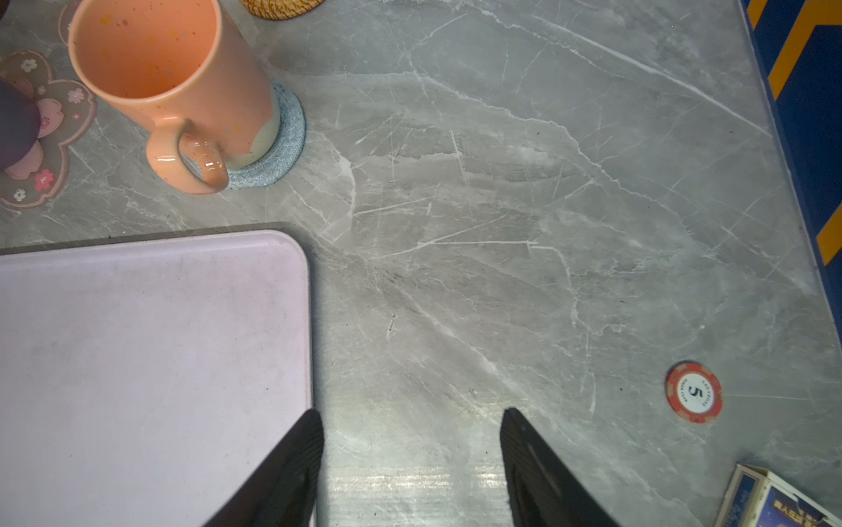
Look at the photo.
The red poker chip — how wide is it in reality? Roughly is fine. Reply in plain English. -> Around 4 centimetres, I'd say.
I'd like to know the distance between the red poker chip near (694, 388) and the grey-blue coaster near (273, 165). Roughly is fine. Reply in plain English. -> Close to 37 centimetres.
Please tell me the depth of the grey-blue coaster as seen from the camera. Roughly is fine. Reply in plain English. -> Around 26 centimetres.
